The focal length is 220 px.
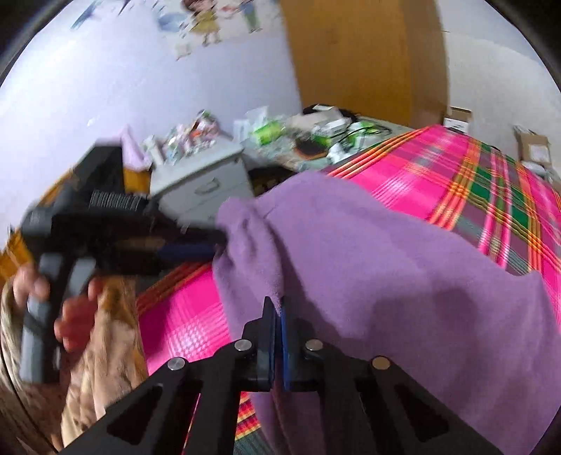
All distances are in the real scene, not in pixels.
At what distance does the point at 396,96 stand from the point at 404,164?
2.406 feet

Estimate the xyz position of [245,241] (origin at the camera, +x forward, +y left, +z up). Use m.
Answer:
(0.172, 0.026, 0.002)

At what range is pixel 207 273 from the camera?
20.1cm

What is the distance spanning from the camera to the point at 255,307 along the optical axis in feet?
0.475

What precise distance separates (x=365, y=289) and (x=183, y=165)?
939mm

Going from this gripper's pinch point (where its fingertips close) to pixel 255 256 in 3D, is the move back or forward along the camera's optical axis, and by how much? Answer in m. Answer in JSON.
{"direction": "forward", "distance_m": 0.034}

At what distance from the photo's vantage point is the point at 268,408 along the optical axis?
0.094 metres

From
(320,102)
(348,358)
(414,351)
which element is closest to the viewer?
(348,358)

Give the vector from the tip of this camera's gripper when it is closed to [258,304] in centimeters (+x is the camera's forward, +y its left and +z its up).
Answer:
(1.6, 1.4, -0.5)

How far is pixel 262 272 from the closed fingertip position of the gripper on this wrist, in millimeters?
29

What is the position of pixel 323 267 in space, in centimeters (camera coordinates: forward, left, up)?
(15.7, -3.4, -1.7)

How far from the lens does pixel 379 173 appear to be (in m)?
0.260

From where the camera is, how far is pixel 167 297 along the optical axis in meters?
0.191

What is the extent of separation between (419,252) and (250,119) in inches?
31.78

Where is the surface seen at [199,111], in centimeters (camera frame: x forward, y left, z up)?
(98.6, 44.2, 75.2)

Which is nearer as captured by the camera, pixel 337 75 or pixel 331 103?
pixel 337 75

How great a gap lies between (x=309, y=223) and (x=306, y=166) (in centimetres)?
44.1

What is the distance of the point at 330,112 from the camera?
582mm

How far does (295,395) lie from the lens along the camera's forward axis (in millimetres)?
96

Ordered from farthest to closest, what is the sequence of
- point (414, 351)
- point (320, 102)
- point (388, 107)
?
1. point (320, 102)
2. point (388, 107)
3. point (414, 351)

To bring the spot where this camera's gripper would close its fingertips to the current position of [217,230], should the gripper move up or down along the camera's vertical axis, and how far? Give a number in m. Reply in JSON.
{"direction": "up", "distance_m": 0.049}

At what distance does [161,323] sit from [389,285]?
19.6cm

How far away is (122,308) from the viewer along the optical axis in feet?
1.582

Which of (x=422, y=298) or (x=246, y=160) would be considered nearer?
(x=422, y=298)

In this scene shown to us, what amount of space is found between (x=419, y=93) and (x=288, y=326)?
108.6 centimetres

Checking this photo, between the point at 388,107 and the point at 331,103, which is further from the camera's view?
the point at 331,103

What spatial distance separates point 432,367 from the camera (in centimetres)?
9.0
